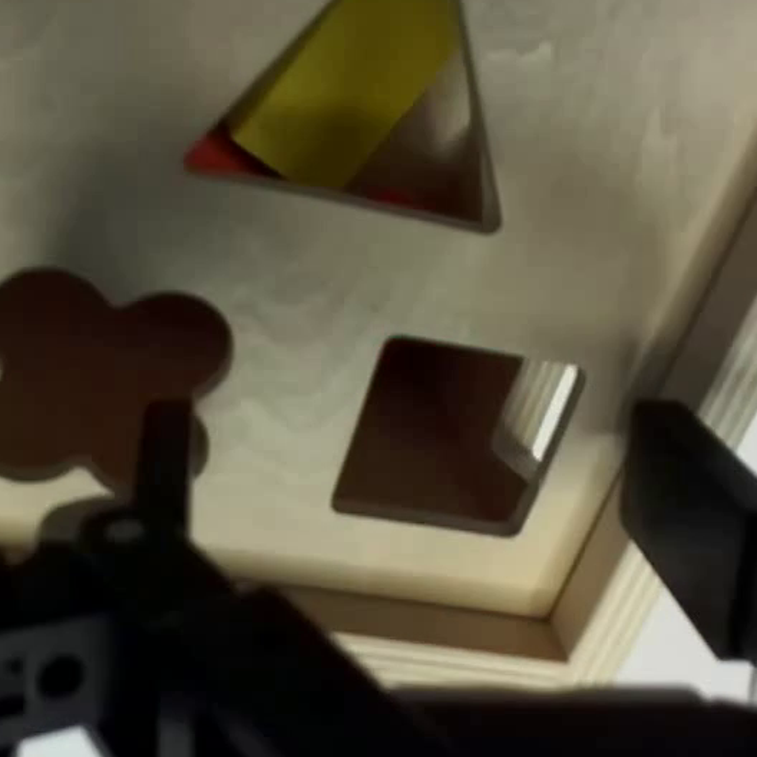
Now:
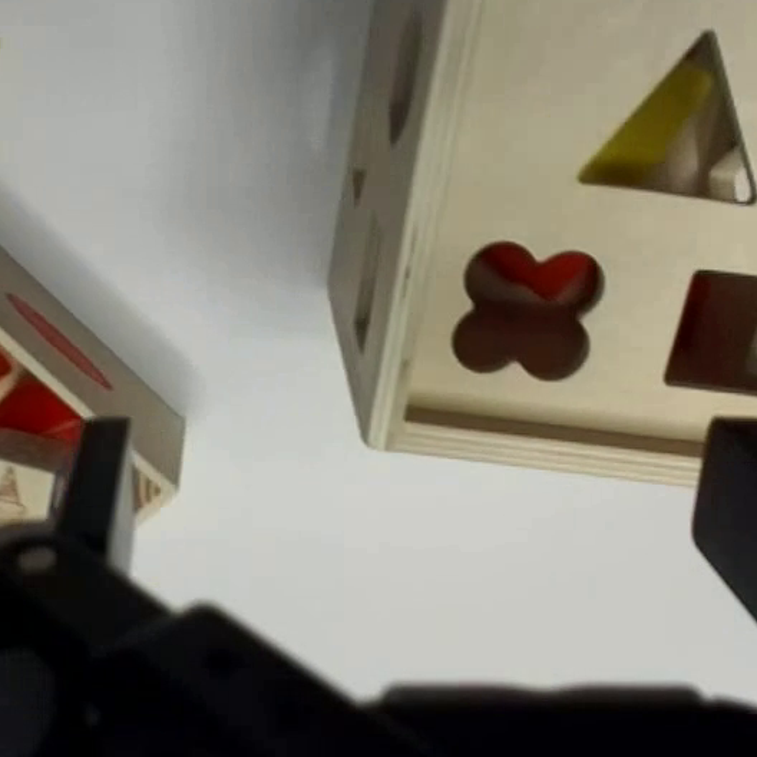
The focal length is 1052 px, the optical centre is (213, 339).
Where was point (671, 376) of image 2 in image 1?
[344, 498]
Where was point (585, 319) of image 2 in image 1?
[202, 403]
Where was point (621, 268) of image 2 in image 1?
[262, 326]
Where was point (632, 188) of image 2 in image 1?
[285, 189]
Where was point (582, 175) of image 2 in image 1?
[195, 157]
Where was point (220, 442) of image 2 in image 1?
out of view
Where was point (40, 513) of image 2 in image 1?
out of view
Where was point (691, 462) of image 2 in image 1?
[368, 638]
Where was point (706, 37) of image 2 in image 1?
out of view
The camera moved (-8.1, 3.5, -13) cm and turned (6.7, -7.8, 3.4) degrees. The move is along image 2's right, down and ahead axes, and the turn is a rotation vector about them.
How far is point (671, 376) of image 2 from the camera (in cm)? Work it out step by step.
Same point in image 1: (344, 498)
Lens distortion: small
Corrected for the turn = (344, 498) rotated by (-6.7, 7.8, -3.4) degrees = (512, 620)
Disparity in y = 620 − 376 = 244 px
Pixels from centre = 620 − 339 = 281 px
Depth = (focal length × move down − pixels from centre × move ahead) ÷ disparity = (1052 × 3.5 − 281 × (-13)) ÷ 244 = (3682 − (-3653)) ÷ 244 = 7335 ÷ 244 = 30.1 cm
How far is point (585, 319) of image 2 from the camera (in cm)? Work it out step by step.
Same point in image 1: (202, 403)
Lens distortion: small
Corrected for the turn = (202, 403) rotated by (-6.7, 7.8, -3.4) degrees = (355, 525)
Disparity in x = 355 − 585 = -230 px
Pixels from centre = 355 − 213 = 142 px
Depth = (focal length × move right − pixels from centre × move ahead) ÷ disparity = (1052 × (-8.1) − 142 × (-13)) ÷ (-230) = (-8521.2 − (-1846)) ÷ (-230) = -6675.2 ÷ (-230) = 29.0 cm
